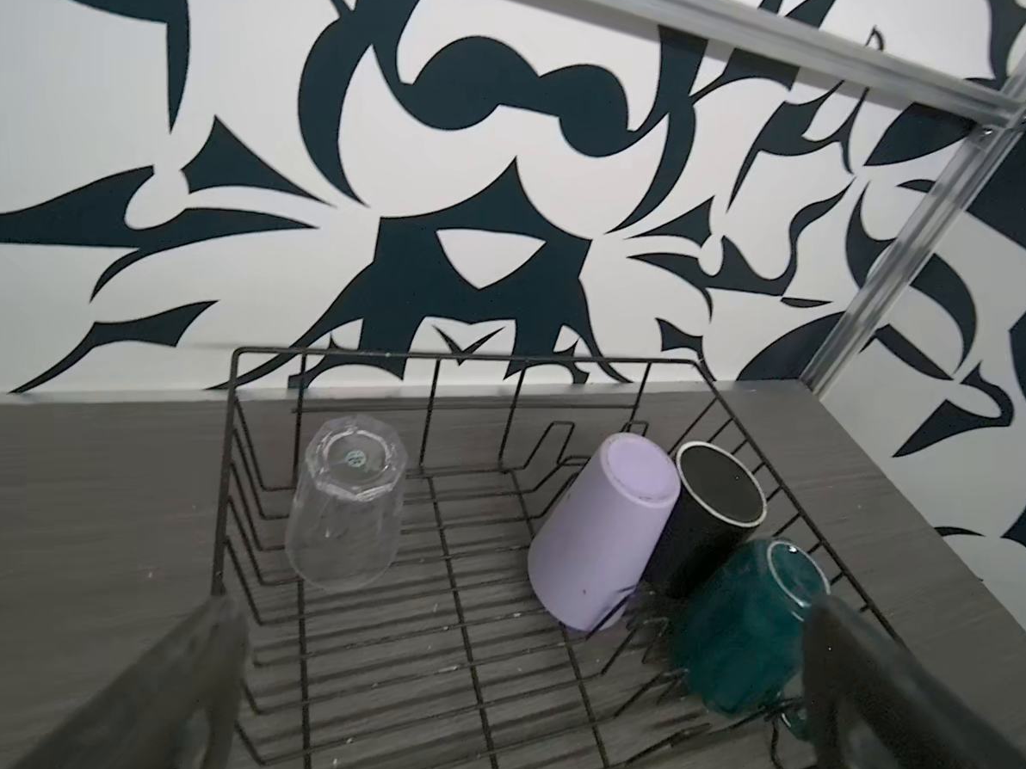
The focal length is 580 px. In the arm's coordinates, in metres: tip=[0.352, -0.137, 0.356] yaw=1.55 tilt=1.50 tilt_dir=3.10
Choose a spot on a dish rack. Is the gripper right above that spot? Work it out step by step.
Dish rack: at (435, 716)
Spot straight below the gripper: below the image
Offset right in the image ≈ 0.042 m
Offset up in the image ≈ 0.136 m
Image right, in the arm's axes = (cos(yaw), sin(yaw)) = (cos(1.55), sin(1.55)) = (0.021, 1.000)
Image up, in the arm's axes = (-sin(yaw), cos(yaw)) = (-1.000, 0.021)
Move = offset right · image right + offset up · image up = 0.042 · (0.021, 1.000) + 0.136 · (-1.000, 0.021) = (-0.135, 0.045) m
Target = tip + move = (0.352, -0.137) + (-0.135, 0.045) = (0.217, -0.092) m
Distance to move = √((-0.135)² + 0.045²) = 0.142 m
Lined up (within 0.02 m)? 0.142 ≥ 0.02, so no
